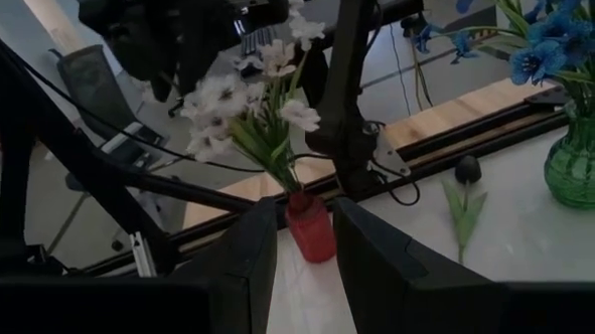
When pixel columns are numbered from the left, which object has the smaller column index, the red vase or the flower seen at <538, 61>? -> The red vase.
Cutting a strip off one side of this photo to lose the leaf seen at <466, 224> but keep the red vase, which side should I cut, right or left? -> Right.
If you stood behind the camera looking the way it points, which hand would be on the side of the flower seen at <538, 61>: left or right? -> Right.
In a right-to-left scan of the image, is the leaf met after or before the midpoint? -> Before.
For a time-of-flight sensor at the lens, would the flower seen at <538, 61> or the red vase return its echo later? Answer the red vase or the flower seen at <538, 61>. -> The red vase.
